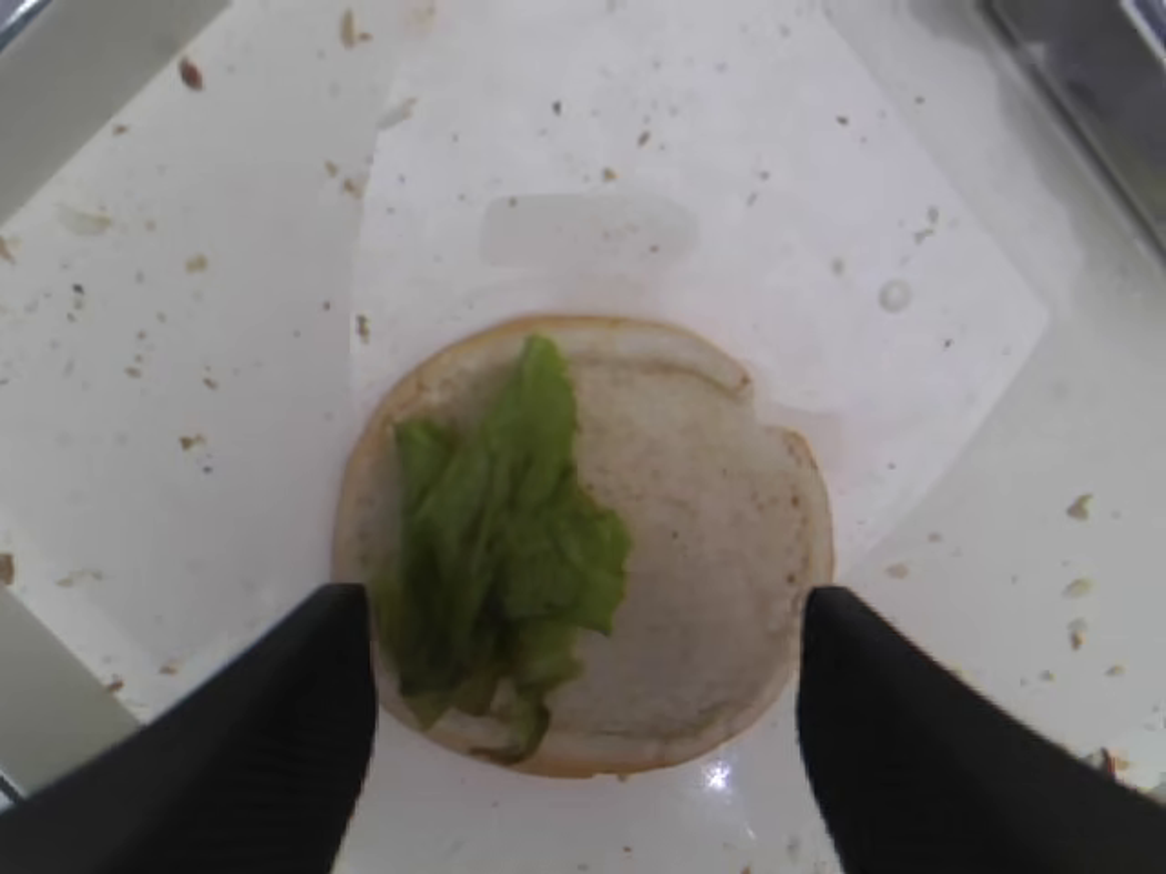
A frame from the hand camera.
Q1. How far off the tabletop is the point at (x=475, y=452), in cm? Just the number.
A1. 2.9

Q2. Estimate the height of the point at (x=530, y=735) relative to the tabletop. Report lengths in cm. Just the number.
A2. 1.7

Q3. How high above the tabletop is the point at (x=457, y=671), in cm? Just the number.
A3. 3.0

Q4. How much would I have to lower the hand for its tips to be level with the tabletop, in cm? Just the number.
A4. 5.8

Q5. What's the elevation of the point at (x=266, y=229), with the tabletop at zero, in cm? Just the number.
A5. 0.0

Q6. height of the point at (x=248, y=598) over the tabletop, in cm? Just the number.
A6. 0.0

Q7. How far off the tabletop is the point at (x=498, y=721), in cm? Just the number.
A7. 1.6

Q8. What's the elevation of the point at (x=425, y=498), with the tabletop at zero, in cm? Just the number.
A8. 2.7

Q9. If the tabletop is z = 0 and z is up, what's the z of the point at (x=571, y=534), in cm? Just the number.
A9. 2.6

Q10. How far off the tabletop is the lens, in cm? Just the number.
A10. 16.9

